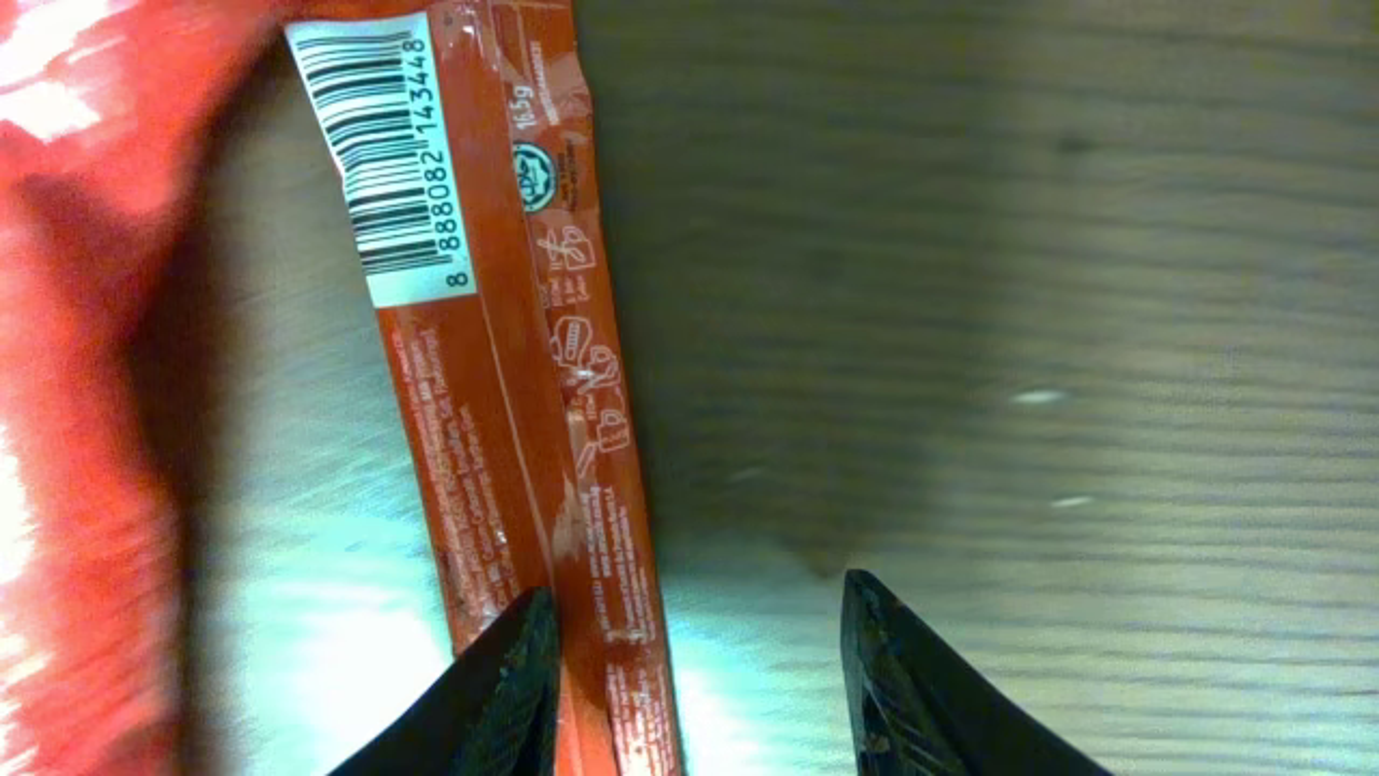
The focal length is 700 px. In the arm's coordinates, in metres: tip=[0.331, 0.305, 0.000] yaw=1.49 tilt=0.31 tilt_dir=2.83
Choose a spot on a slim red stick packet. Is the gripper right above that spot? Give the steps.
Slim red stick packet: pixel (533, 509)
Going straight down, the gripper lands at: (677, 609)
Gap right in the picture ≈ -0.020 m
Gap up in the picture ≈ 0.016 m
Picture right, in the arm's axes = (cos(yaw), sin(yaw)) = (cos(1.49), sin(1.49)) = (0.081, 0.997)
Picture up, in the arm's axes = (-sin(yaw), cos(yaw)) = (-0.997, 0.081)
Move = gap right × picture right + gap up × picture up = -0.020 × (0.081, 0.997) + 0.016 × (-0.997, 0.081) = (-0.018, -0.019) m
New position = tip + move = (0.331, 0.305) + (-0.018, -0.019) = (0.313, 0.286) m
Length of the move = √((-0.018)² + (-0.019)²) = 0.026 m
Lined up (within 0.02 m)? 0.026 ≥ 0.02, so no
